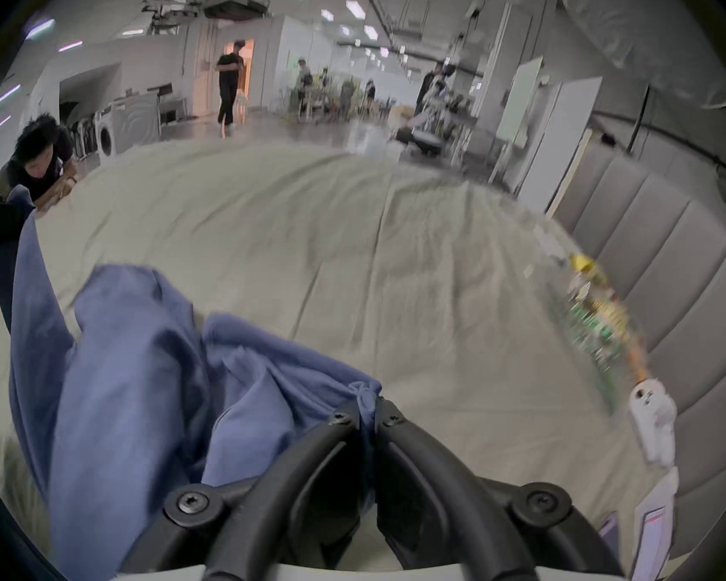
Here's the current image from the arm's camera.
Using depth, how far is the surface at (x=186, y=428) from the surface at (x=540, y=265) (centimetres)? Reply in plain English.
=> A straight line from the surface at (x=186, y=428) to the surface at (x=540, y=265) would be 56.3 centimeters long.
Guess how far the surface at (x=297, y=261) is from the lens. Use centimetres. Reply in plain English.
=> Seen from the camera, the surface at (x=297, y=261) lies at a depth of 27.8 centimeters.
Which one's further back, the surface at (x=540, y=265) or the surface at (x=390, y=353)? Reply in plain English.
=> Of the two, the surface at (x=540, y=265) and the surface at (x=390, y=353), the farther is the surface at (x=540, y=265).
